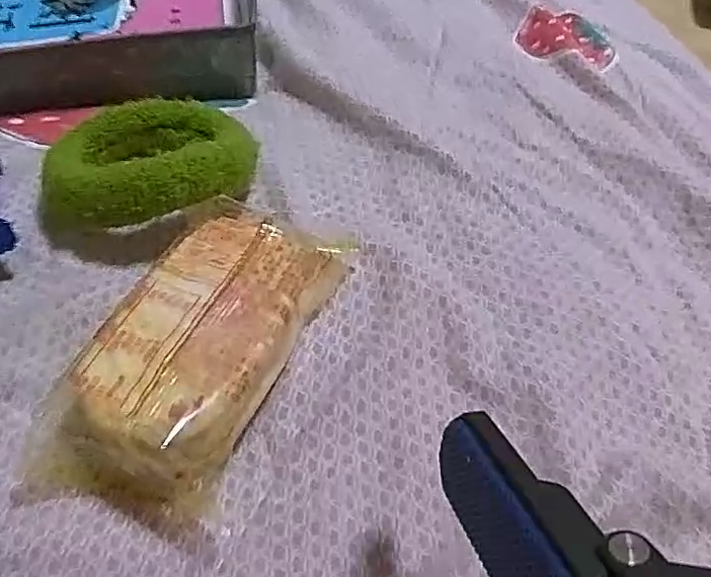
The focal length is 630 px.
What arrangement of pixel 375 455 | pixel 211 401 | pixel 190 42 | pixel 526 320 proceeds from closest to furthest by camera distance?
1. pixel 211 401
2. pixel 375 455
3. pixel 526 320
4. pixel 190 42

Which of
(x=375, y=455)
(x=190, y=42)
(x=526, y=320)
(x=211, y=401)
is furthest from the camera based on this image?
(x=190, y=42)

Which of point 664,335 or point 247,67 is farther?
point 247,67

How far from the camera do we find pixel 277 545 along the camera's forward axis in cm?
14.0

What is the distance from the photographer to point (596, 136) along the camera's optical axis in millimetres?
259

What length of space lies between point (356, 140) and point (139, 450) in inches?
6.12

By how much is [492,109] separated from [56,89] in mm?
196

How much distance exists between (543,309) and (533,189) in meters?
0.057

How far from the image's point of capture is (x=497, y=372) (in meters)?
0.178

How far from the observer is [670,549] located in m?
0.144

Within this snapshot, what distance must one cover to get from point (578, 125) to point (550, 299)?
4.21 inches

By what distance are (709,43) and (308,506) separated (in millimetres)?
426

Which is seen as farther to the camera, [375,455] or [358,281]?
[358,281]

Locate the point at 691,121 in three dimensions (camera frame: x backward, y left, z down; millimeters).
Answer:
(-281, -179, -80)

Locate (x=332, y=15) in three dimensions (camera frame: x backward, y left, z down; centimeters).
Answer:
(-31.0, 0.7, -14.4)

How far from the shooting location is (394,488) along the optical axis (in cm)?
15.3

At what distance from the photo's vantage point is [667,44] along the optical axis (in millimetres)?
346

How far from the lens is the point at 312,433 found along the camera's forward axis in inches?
6.30

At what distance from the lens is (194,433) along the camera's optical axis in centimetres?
13.3

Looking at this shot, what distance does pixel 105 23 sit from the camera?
0.296m

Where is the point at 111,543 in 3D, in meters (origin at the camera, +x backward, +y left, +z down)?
(-0.132, 0.055, 0.062)

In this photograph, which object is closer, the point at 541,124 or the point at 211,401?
the point at 211,401

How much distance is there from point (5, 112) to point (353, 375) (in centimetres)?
20.6
